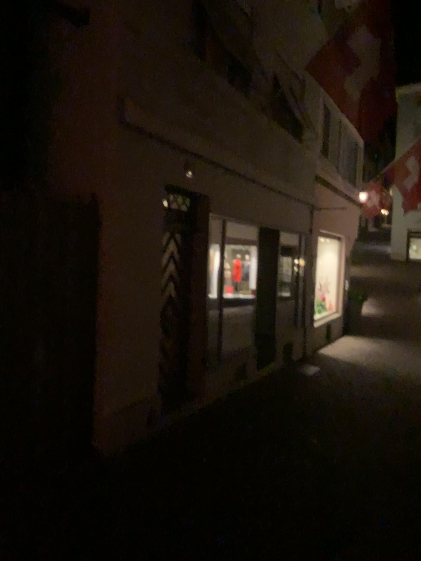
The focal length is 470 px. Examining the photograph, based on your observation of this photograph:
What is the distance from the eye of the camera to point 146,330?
14.8 feet

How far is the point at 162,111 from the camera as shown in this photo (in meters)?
4.45

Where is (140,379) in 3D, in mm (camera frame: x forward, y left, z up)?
(4449, 653, -988)

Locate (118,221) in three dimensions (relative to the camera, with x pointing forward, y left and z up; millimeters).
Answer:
(3971, 767, 446)

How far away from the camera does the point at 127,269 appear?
4129 mm

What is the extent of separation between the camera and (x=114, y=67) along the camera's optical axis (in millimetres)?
3869

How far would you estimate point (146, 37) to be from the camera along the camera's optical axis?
14.0ft

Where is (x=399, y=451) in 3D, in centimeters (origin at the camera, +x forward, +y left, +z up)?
(455, -183, -171)

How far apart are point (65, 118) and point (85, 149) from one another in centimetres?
35

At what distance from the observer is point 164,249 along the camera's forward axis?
4730mm

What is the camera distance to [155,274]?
181 inches

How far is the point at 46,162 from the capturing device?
13.6ft

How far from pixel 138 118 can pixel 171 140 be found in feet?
1.71

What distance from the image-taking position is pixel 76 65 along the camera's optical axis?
4020 millimetres
